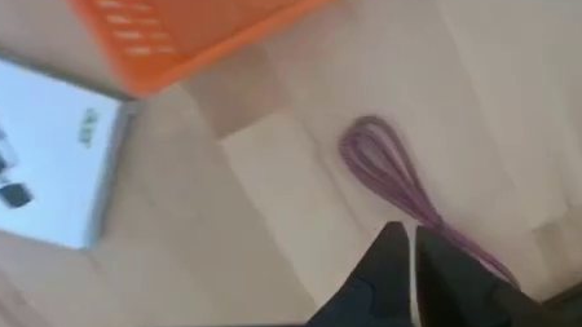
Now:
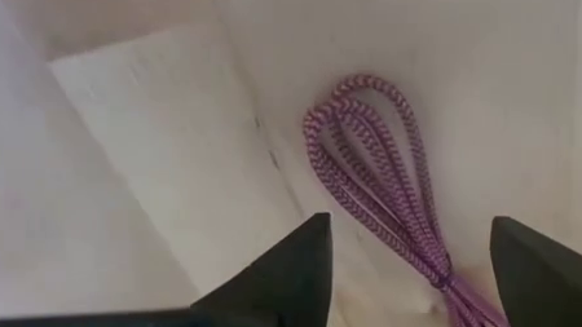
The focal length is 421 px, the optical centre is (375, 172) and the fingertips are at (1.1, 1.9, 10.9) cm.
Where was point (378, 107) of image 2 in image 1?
[377, 133]
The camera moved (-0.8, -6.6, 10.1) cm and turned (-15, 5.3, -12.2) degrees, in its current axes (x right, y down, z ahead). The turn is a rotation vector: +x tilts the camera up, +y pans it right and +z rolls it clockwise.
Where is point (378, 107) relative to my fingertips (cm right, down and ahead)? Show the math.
Match in image 1: (377, 133)
Lens distortion: small
Without the rotation = (377, 133) rotated by (15, -5.3, 12.2) degrees = (358, 14)
Shift in y = 14 - 107 = -93 px
Pixels from centre = 14 - 172 = -158 px
Depth = (focal length * move down - pixels from centre * move ahead) / shift = (421 * (-6.6) - (-158) * 10.1) / (-93) = (-2778.6 - (-1595.8)) / (-93) = -1182.8 / (-93) = 12.7 cm
Right of the camera = (x - centre x) * depth / focal length = (378 - 375) * 12.7 / 421 = 0.1 cm
Down from the camera = (y - centre y) * depth / focal length = (107 - 172) * 12.7 / 421 = -2.0 cm
From the fingertips = (right, down, depth) - fingertips = (0.1, -2.0, 12.7) - (1.1, 1.9, 10.9) = (-1.0, -3.9, 1.8) cm
Between the fingers? no
